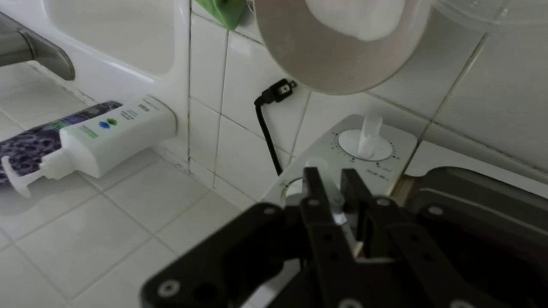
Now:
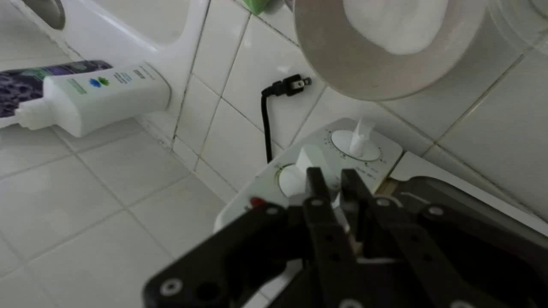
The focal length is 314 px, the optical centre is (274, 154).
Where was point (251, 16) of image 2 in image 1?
[229, 32]
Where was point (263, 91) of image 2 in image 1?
[255, 102]
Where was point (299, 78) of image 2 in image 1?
[285, 82]
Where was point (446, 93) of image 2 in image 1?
[430, 68]
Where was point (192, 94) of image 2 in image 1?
[195, 116]
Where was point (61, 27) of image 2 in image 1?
[72, 78]
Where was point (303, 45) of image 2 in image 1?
[273, 53]
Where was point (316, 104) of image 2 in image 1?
[307, 104]
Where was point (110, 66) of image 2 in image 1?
[120, 104]
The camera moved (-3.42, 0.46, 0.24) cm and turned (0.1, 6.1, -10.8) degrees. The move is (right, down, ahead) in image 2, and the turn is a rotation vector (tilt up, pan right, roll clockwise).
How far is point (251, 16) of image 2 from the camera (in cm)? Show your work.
Match in image 1: (229, 32)
Lens distortion: small
Without the rotation = (229, 32) rotated by (-0.1, -6.1, 10.8) degrees = (219, 21)
Parallax in x = 219 − 251 = -32 px
Pixels from centre = 219 − 274 = -55 px
Depth = (focal length × move right − pixels from centre × move ahead) / parallax = (314 × (-3.42) − (-55) × 0.24) / (-32) = (-1073.88 − (-13.2)) / (-32) = -1060.68 / (-32) = 33.1 cm
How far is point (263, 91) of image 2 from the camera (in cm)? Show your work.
Match in image 1: (255, 102)
Lens distortion: small
Without the rotation = (255, 102) rotated by (-0.1, -6.1, 10.8) degrees = (232, 96)
Parallax in x = 232 − 263 = -31 px
Pixels from centre = 232 − 274 = -42 px
Depth = (focal length × move right − pixels from centre × move ahead) / parallax = (314 × (-3.42) − (-42) × 0.24) / (-31) = (-1073.88 − (-10.08)) / (-31) = -1063.8 / (-31) = 34.3 cm
